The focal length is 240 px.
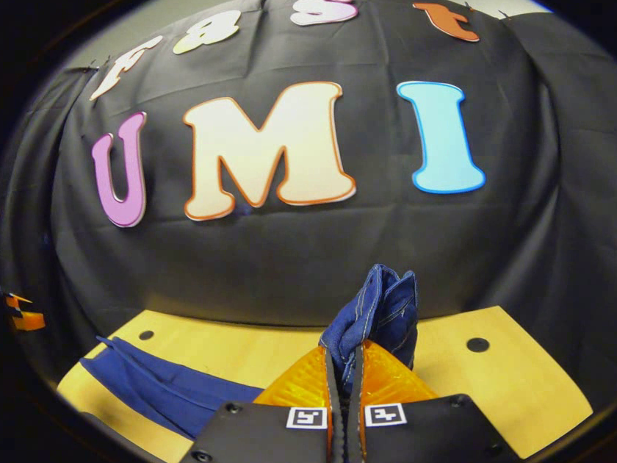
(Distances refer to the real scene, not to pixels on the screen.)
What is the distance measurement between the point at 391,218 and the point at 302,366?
15.80 inches

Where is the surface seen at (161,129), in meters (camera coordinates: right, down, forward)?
(-0.380, -0.285, 0.453)

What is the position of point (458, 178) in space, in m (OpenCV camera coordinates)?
(0.314, -0.133, 0.414)

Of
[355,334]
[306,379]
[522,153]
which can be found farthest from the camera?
[522,153]

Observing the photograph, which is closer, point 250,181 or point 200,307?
point 250,181

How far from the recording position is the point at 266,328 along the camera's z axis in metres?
0.56

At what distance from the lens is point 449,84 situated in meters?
0.38

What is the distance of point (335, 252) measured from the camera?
47.7cm

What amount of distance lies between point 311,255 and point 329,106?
35.5 cm

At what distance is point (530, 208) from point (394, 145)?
0.43m

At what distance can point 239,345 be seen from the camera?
49.9 centimetres

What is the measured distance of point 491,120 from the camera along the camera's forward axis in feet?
1.24

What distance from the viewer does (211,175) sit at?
18.12 inches

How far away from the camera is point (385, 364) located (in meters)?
0.10

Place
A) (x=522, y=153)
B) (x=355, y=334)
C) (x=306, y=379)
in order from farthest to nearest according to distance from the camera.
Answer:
(x=522, y=153) > (x=355, y=334) > (x=306, y=379)

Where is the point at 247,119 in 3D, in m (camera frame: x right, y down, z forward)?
(-0.140, -0.270, 0.442)

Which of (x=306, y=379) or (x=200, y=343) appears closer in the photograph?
(x=306, y=379)

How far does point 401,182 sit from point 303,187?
0.641 feet

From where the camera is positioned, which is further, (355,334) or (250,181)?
(250,181)

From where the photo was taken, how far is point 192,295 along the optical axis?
0.55m

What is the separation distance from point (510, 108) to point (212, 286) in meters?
0.93

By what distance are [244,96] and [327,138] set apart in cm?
23.2

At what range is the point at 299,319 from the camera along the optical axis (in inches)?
21.17
